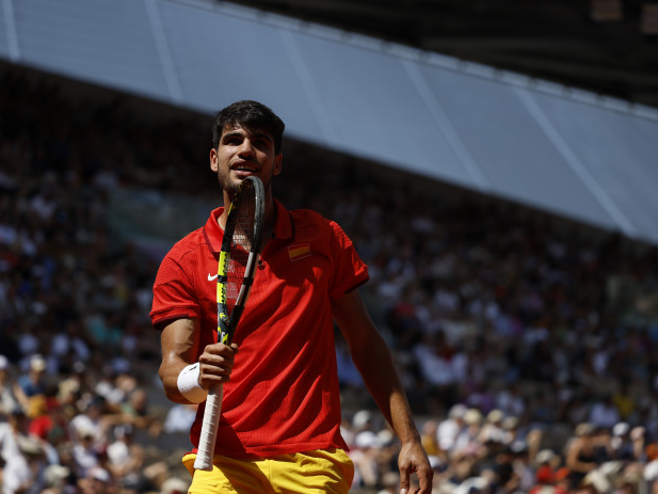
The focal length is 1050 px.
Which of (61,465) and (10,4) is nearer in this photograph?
(61,465)

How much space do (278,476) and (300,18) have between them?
19.8m

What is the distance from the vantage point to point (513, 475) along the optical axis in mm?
12314

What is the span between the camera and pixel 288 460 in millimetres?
3031

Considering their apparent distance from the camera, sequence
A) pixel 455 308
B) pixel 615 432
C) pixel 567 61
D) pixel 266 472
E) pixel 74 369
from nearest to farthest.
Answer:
1. pixel 266 472
2. pixel 74 369
3. pixel 615 432
4. pixel 455 308
5. pixel 567 61

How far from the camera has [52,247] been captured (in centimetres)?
1497

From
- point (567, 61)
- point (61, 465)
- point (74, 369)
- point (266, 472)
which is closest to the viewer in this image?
point (266, 472)

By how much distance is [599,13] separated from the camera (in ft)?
60.8

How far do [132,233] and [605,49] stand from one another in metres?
10.7

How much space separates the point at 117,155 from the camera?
18953 millimetres

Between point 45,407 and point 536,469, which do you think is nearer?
point 45,407

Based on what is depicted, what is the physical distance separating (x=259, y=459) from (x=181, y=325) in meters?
0.45

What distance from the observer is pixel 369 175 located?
80.0 feet

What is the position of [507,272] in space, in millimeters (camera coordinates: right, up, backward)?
(3661, -526, -21546)

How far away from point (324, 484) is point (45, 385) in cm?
873

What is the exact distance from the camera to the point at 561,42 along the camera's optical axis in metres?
21.1

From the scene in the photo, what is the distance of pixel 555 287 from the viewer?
21.7 m

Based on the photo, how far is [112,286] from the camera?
15.1 m

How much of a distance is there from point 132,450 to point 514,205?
16.3 metres

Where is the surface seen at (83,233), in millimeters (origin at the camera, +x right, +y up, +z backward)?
(-3701, 209, -15790)

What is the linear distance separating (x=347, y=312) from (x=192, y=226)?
13300mm

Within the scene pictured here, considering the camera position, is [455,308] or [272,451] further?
[455,308]

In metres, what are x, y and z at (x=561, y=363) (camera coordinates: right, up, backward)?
(4.23, -2.12, -19.08)
